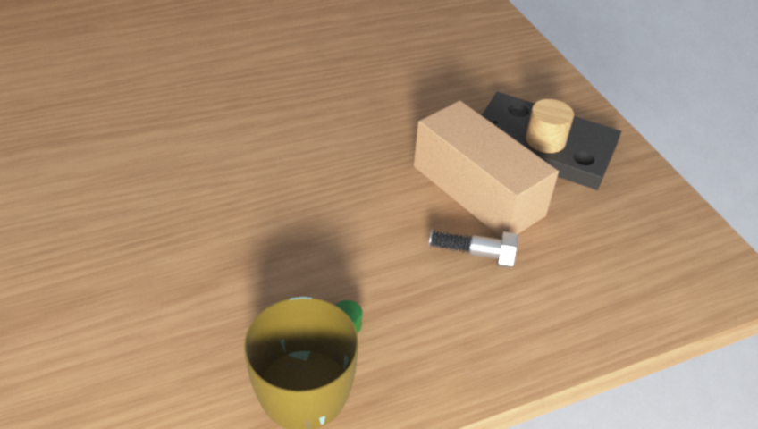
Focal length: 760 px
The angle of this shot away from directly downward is 44 degrees.
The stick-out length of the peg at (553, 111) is 3.9 cm.
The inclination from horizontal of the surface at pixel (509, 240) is 0 degrees.
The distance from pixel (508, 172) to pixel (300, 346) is 26.1 cm.
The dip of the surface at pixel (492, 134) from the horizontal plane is 0 degrees.
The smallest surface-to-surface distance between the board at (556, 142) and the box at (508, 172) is 1.2 cm.
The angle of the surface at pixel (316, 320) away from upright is 4 degrees.
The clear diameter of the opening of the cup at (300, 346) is 8.5 cm.
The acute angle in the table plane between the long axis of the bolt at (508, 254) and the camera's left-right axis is 10 degrees.
